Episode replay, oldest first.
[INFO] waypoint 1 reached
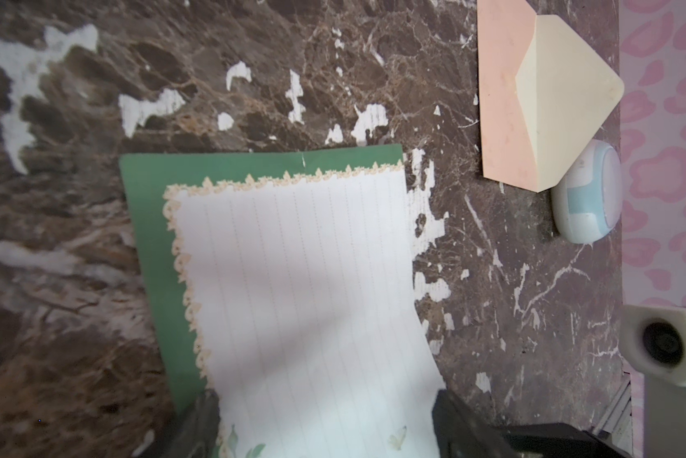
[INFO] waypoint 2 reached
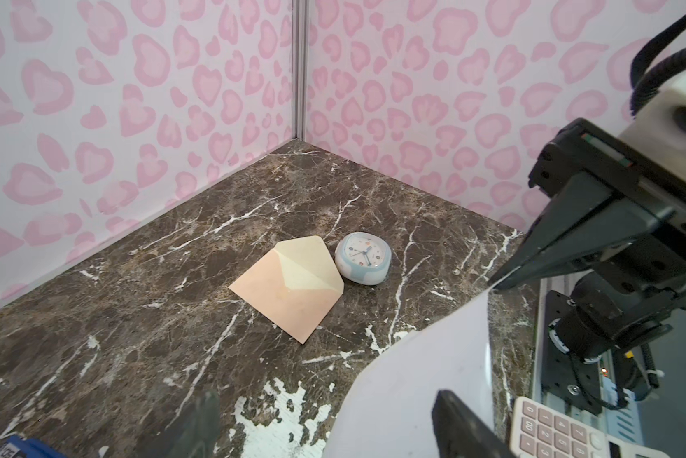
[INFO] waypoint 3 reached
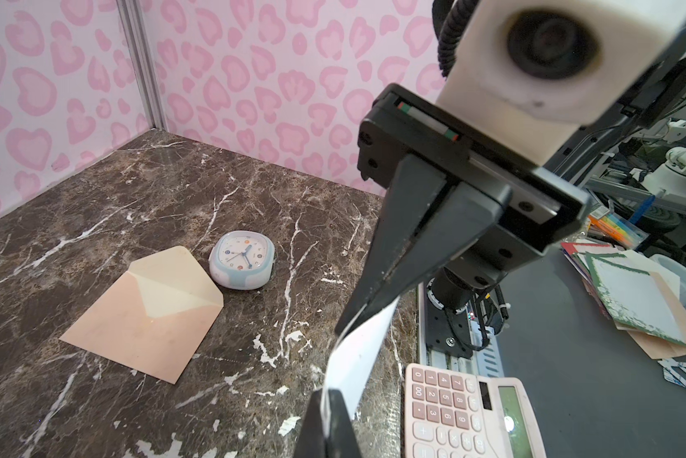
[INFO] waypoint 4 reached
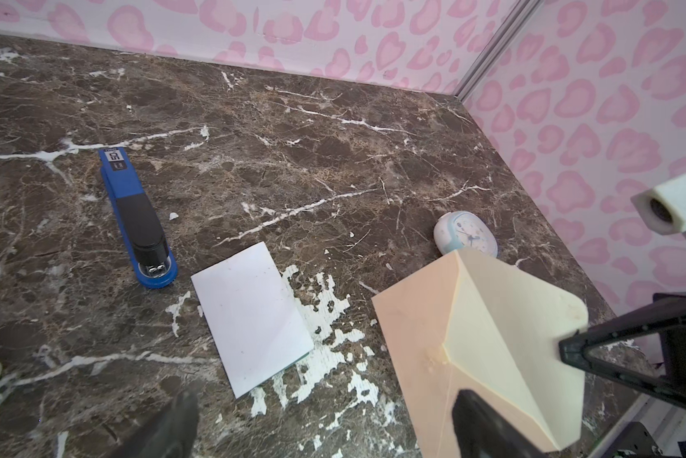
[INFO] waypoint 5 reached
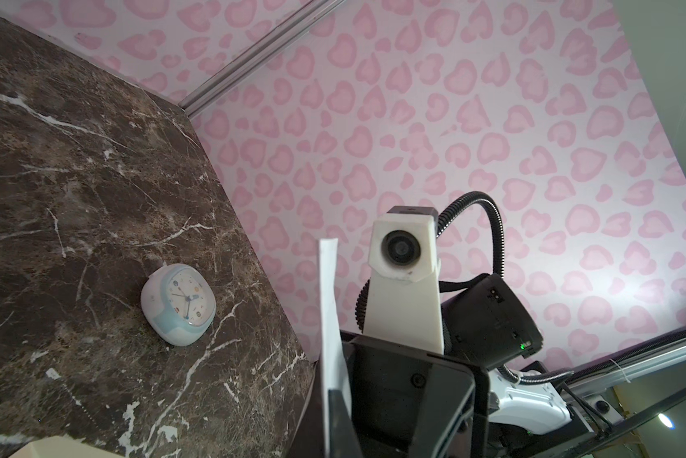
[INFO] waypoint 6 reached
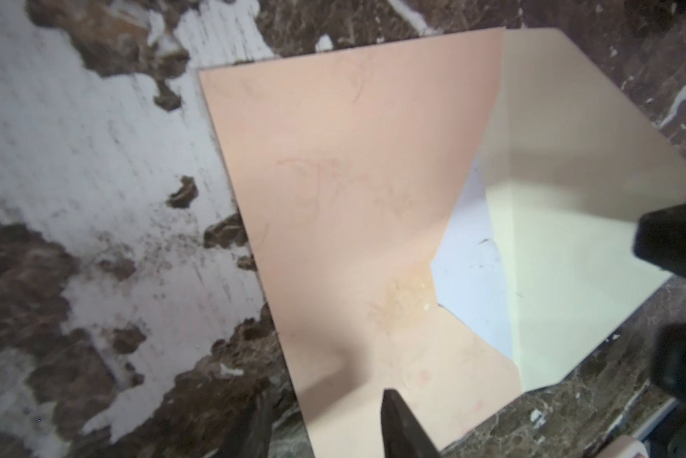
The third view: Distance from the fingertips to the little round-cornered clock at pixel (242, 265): 359 mm.
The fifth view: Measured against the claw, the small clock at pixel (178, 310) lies left.
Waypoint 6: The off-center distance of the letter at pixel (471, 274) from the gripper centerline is 64 mm to the right.
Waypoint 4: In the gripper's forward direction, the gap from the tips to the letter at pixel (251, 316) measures 166 mm.
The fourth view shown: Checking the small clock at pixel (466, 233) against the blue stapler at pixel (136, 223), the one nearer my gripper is the blue stapler.
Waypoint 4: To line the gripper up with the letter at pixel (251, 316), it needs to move 72 mm to the left.
